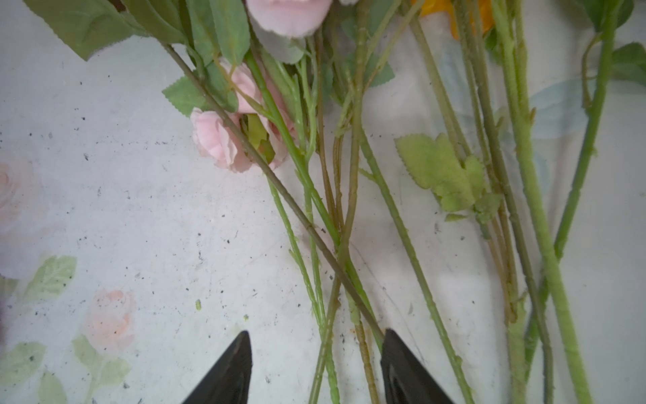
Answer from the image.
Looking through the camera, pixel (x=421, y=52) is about 16.0cm away.
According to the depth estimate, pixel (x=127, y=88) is 18.6cm from the camera.
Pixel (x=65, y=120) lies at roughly 19.0cm from the camera.
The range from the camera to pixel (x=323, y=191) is 16.4cm.
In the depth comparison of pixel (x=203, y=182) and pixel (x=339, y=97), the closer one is pixel (x=339, y=97).
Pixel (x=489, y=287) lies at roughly 14.9cm from the camera.
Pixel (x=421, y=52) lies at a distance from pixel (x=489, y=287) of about 15.8cm.
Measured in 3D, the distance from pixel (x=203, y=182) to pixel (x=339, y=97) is 11.6cm.
